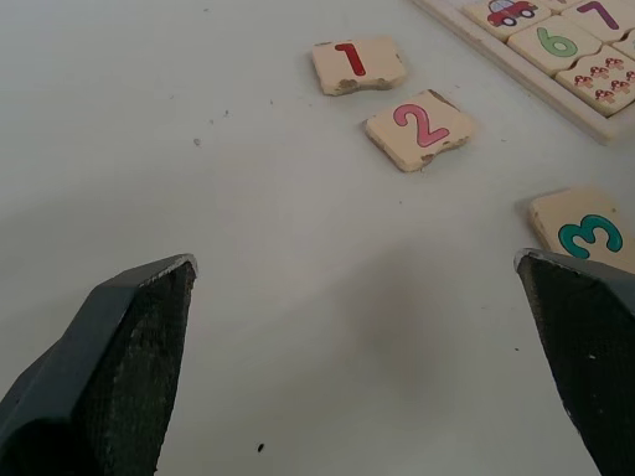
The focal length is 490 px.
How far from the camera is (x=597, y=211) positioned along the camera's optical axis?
163 mm

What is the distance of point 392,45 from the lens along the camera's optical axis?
0.206m

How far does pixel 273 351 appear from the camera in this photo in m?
0.133

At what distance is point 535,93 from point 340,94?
0.081 metres

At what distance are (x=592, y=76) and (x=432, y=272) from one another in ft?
0.398

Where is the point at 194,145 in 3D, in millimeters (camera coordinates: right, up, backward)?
(-44, 33, -173)

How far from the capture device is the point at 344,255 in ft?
0.498

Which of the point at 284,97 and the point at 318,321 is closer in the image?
the point at 318,321

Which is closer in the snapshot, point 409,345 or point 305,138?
point 409,345

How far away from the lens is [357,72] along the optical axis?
195 mm

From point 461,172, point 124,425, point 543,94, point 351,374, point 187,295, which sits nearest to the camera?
point 124,425

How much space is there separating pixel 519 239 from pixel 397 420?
0.239ft

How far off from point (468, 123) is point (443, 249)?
58mm

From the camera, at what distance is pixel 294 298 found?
0.143 meters

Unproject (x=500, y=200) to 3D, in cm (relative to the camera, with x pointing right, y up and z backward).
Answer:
(6.3, 1.3, -16.7)

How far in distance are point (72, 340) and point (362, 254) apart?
0.329 feet

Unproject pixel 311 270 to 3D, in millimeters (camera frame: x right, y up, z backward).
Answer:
(-2, -10, -148)

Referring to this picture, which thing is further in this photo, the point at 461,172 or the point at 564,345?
the point at 461,172

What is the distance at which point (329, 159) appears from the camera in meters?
0.173

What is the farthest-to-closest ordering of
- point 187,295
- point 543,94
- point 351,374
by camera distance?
point 543,94, point 351,374, point 187,295

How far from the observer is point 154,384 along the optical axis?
7.7cm

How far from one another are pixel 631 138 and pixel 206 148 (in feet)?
0.535

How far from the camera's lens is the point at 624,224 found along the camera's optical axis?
160 mm
